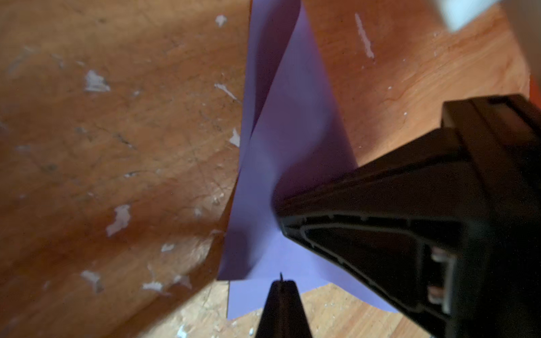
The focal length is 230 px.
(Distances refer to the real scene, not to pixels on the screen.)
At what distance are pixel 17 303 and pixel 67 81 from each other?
6.7cm

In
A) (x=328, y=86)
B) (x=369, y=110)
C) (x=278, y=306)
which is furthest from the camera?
(x=369, y=110)

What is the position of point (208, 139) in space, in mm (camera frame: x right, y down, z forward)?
(-26, -12, 99)

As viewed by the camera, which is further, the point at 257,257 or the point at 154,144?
the point at 257,257

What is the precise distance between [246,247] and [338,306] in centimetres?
9.1

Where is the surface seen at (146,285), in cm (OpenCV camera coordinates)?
(-4.9, 4.3, 9.4)

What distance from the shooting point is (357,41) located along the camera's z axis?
13.7cm

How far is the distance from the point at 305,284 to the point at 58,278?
11.4 centimetres

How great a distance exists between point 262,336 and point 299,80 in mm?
105

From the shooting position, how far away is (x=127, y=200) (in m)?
0.087

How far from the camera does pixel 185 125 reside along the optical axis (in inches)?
3.70

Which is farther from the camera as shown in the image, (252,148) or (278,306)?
(252,148)

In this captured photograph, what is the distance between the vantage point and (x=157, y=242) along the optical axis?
0.094 metres

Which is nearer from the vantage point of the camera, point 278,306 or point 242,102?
point 278,306

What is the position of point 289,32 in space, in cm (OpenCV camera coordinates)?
(1.0, -6.4, 11.2)

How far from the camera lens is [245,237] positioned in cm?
11.4

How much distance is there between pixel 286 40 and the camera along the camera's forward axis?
0.112 meters

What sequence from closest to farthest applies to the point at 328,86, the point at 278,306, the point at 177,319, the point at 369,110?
the point at 278,306 < the point at 177,319 < the point at 328,86 < the point at 369,110

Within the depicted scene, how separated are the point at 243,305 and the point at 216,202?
5.4 centimetres

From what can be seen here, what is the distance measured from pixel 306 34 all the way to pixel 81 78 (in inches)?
3.88

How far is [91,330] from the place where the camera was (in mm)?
87

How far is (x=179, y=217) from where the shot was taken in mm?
97

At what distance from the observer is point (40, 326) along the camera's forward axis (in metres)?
0.080
